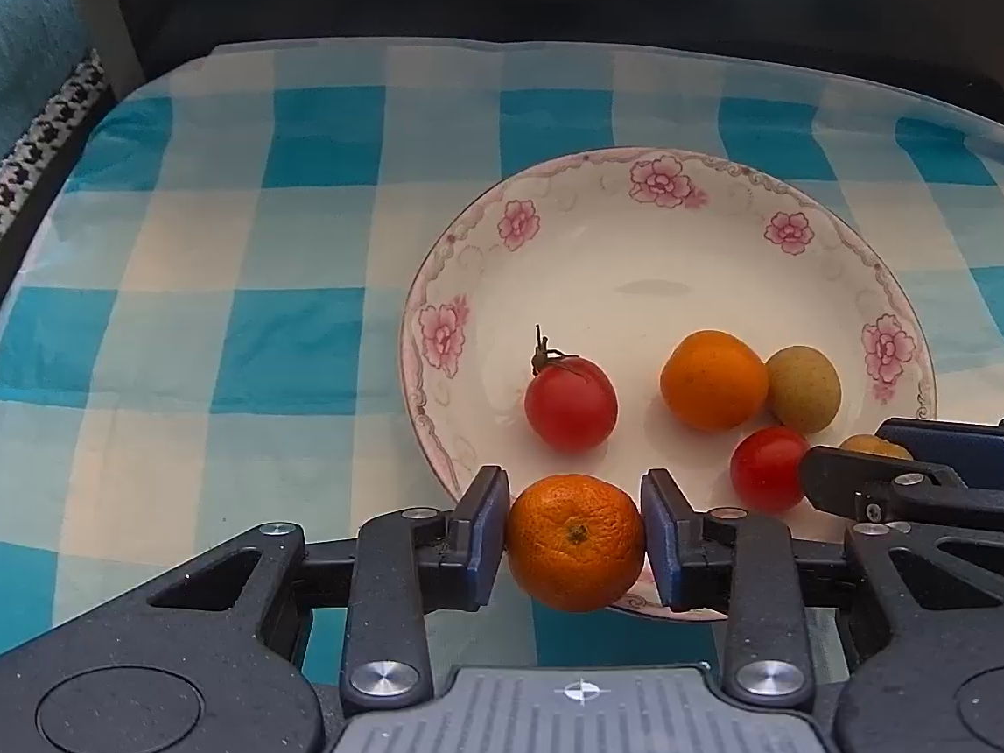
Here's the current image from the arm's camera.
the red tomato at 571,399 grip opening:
3 cm
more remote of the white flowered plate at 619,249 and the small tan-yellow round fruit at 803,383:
the white flowered plate
